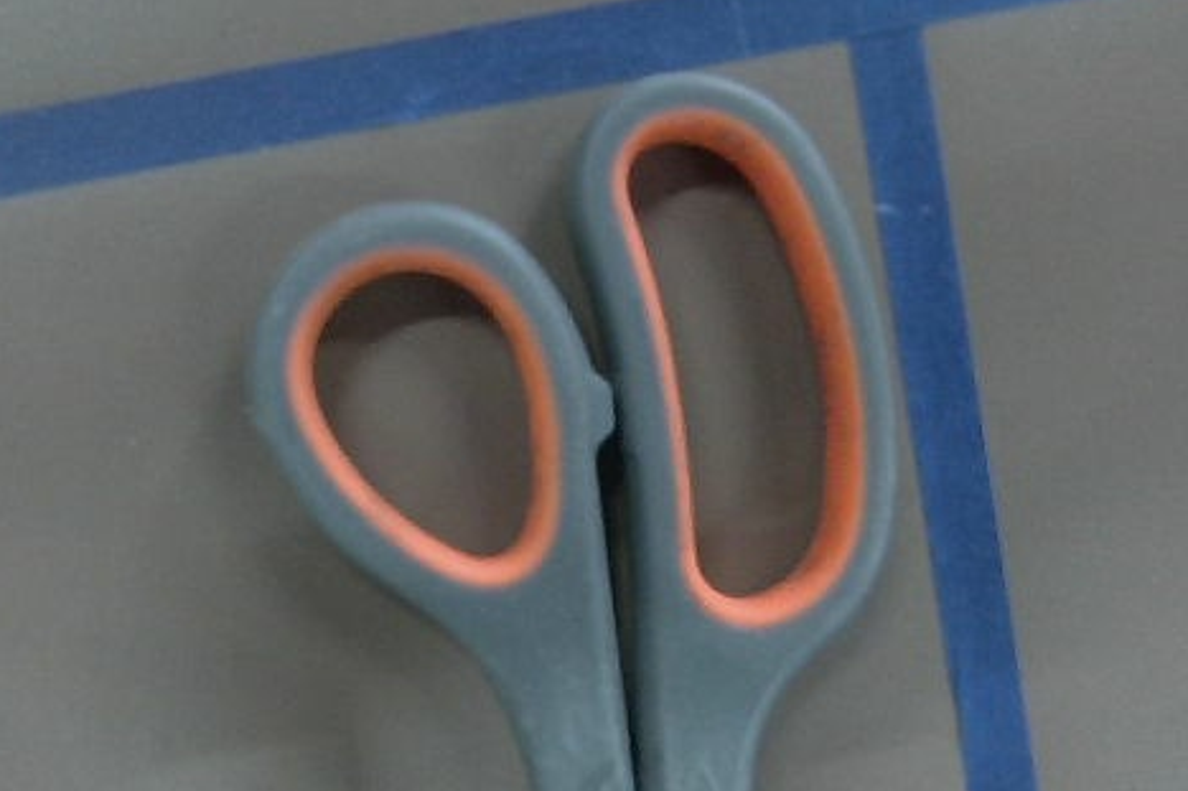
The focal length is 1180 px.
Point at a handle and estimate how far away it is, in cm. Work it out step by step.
Pixel: (718, 657)
Edges: (629, 500), (892, 471)
Apparent size = √((892 − 629)² + (500 − 471)²) = 265 px
Physical size ≈ 3.5 cm
Depth = focal length × physical size ÷ apparent size = 1180 × 3.5 ÷ 265 = 15.6 cm
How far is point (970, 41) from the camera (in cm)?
15.4
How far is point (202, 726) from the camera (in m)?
0.154
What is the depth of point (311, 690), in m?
0.155
